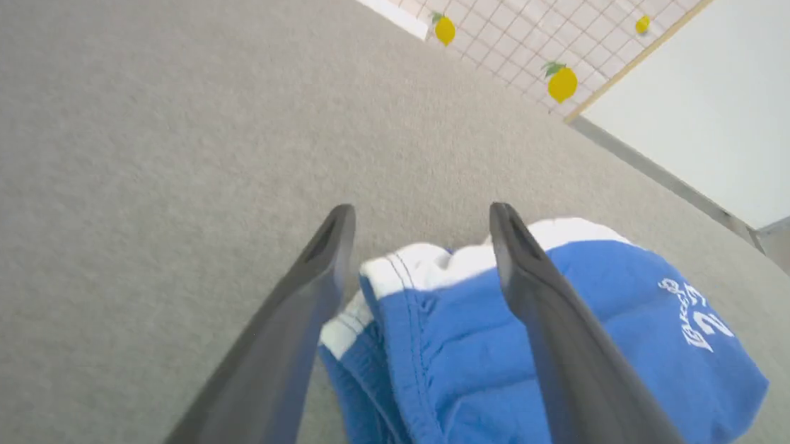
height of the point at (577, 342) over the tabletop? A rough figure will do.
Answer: Its height is 130 mm.
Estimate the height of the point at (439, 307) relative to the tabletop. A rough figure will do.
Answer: Its height is 39 mm.
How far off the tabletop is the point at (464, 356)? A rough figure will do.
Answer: Its height is 24 mm.
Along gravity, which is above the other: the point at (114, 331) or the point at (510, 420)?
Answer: It's the point at (510, 420).
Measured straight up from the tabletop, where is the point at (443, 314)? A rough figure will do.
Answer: Its height is 35 mm.
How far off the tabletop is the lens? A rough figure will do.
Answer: The camera is at 179 mm.
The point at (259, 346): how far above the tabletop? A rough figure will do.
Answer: Its height is 104 mm.
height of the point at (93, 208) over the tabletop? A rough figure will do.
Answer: It's 0 mm up.
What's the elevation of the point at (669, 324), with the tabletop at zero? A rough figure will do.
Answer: It's 36 mm up.
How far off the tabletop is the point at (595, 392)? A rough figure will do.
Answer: Its height is 134 mm.
